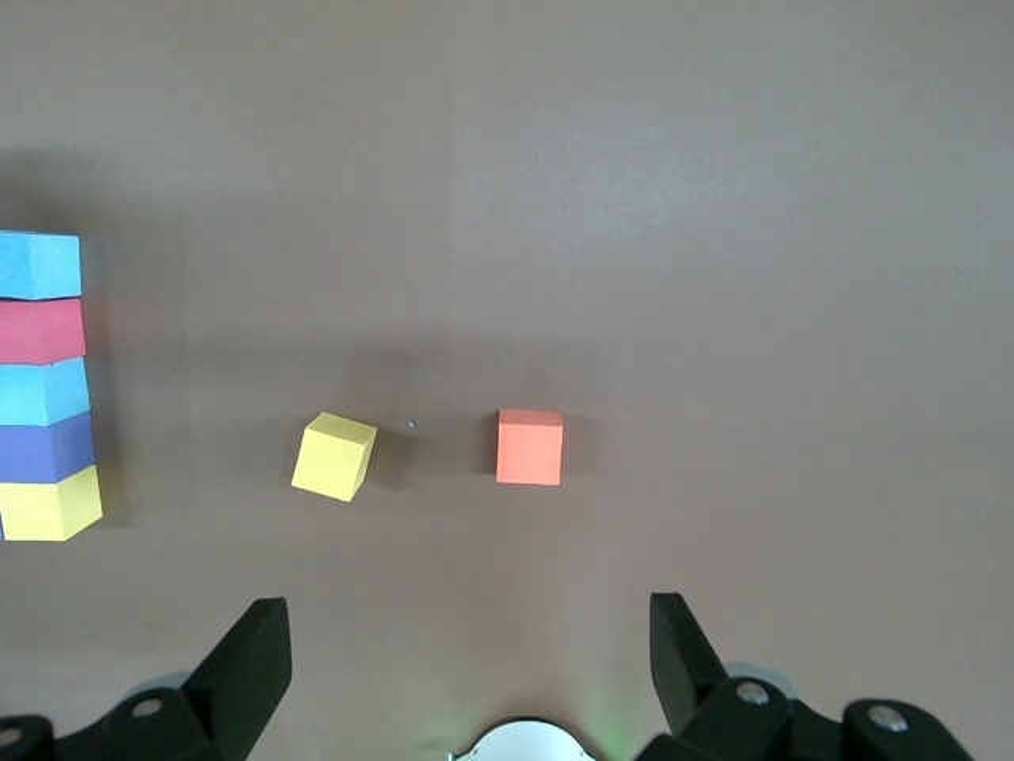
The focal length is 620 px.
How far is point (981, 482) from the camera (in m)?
0.655
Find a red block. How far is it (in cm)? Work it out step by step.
Pixel: (40, 332)
Edge pixels: (41, 302), (43, 364)
Apparent size = √((43 − 41)² + (364 − 302)²) = 62 px
Actual size ≈ 5.9 cm
Distance = focal length × actual size / apparent size = 620 × 5.9 / 62 = 59.0 cm
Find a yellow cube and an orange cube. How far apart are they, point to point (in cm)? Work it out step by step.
Yellow cube: at (336, 447), depth ≈ 59.0 cm
Orange cube: at (529, 447), depth ≈ 59.0 cm
Gap in the image plane ≈ 18.6 cm
Depth gap = 59.0 − 59.0 = 0.0 cm
Straight-line distance = √(gap in the image plane² + depth gap²) = √(18.6² + 0.0²) = 18.6 cm
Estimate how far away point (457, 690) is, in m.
0.716
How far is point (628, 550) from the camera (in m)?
0.677
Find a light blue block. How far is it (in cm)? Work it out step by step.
Pixel: (40, 265)
Edge pixels: (40, 233), (40, 298)
Apparent size = 298 − 233 = 65 px
Actual size ≈ 6.0 cm
Distance = focal length × actual size / apparent size = 620 × 6.0 / 65 = 57.2 cm
